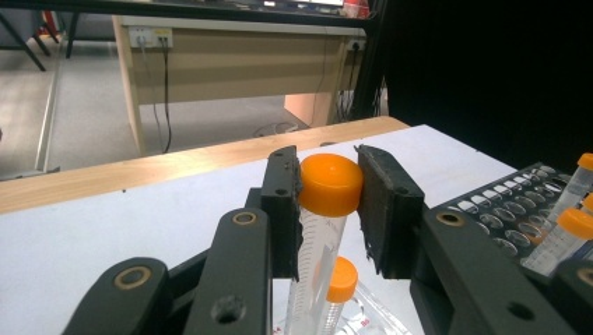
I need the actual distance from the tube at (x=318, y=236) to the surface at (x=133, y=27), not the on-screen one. about 1459 millimetres
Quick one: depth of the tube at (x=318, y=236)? about 103 millimetres
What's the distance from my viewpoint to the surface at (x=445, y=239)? about 65 millimetres
